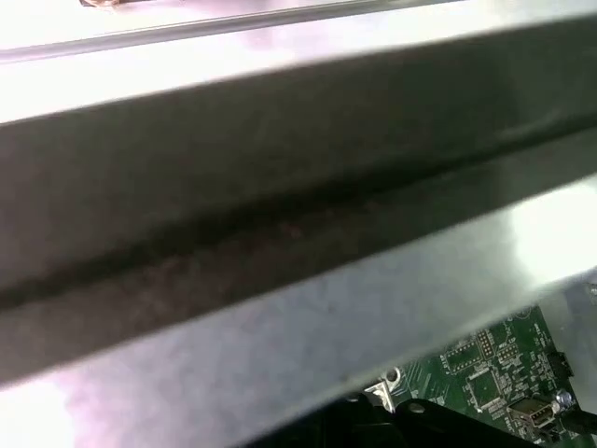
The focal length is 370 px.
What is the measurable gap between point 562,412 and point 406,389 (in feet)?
0.297

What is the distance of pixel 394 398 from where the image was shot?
0.172 metres

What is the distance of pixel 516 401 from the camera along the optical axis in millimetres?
187

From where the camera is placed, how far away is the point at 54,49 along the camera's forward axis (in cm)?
18.7

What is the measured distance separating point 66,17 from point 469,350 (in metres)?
0.267

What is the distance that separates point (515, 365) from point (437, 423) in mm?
124

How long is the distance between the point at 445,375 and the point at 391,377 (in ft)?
0.097

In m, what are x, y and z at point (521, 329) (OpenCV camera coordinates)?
(0.120, 0.054, 0.196)

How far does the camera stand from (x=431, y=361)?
18.0 centimetres

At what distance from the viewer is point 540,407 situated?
0.179m

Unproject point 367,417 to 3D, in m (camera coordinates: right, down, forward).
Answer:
(0.019, 0.050, 0.098)

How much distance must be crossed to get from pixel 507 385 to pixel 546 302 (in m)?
0.065

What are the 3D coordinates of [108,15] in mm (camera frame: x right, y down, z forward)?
(-99, -112, 193)

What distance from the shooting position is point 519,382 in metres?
0.189

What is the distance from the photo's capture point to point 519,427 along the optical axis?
0.185 meters

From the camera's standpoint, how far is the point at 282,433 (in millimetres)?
87

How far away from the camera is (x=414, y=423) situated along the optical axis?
0.097 meters
